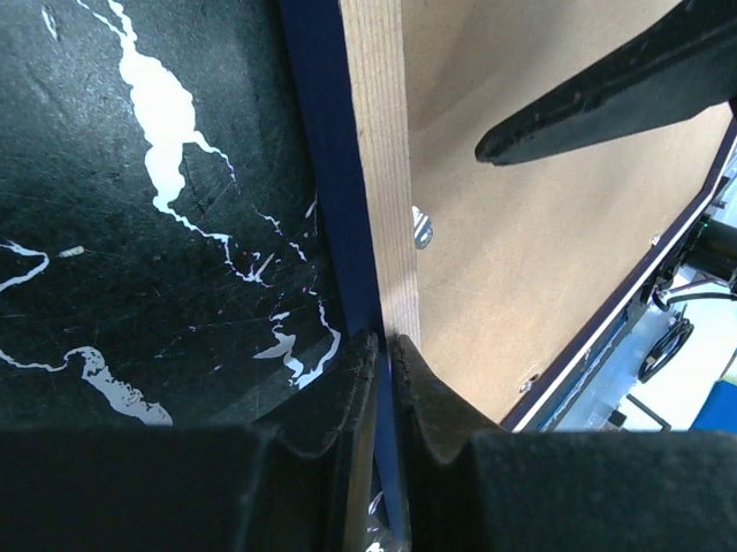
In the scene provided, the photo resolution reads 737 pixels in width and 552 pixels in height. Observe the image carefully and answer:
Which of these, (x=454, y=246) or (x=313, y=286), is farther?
(x=454, y=246)

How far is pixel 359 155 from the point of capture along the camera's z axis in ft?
0.338

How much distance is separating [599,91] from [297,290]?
0.087 m

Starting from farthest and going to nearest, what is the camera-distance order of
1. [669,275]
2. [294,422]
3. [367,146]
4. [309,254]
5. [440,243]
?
1. [669,275]
2. [440,243]
3. [309,254]
4. [367,146]
5. [294,422]

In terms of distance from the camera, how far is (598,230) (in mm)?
279

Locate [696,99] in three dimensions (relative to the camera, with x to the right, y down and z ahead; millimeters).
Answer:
(77, -42, 113)

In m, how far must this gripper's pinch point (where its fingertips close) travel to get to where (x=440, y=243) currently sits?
0.039

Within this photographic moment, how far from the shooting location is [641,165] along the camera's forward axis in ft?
0.935

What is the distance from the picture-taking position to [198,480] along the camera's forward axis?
0.105ft

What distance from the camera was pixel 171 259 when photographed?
0.105 meters

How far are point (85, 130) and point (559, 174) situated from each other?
0.578 ft

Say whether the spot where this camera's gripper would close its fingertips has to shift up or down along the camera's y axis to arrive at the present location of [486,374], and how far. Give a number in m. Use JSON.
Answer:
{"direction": "down", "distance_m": 0.032}

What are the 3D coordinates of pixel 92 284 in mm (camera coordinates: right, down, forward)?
(-52, 2, 95)

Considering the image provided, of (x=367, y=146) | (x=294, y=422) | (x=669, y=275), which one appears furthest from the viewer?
(x=669, y=275)

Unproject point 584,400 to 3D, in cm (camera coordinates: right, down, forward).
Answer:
(26.3, 15.2, 59.0)

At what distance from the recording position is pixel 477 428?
0.077 m

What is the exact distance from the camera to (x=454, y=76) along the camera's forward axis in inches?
5.16

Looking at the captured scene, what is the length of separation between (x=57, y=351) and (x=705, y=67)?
5.48 inches

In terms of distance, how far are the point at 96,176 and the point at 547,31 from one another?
5.31 inches

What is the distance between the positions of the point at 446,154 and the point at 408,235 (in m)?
0.032

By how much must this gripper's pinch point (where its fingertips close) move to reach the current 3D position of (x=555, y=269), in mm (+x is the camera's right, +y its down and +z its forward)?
(94, -22, 107)

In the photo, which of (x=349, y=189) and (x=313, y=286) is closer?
(x=349, y=189)

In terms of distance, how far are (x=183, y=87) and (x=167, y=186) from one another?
0.73 inches

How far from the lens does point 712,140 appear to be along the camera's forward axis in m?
0.399

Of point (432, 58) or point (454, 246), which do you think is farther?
point (454, 246)

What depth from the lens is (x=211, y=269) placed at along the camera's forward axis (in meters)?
0.113

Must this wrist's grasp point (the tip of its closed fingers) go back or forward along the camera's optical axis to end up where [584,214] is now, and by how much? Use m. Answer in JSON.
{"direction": "forward", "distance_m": 0.100}
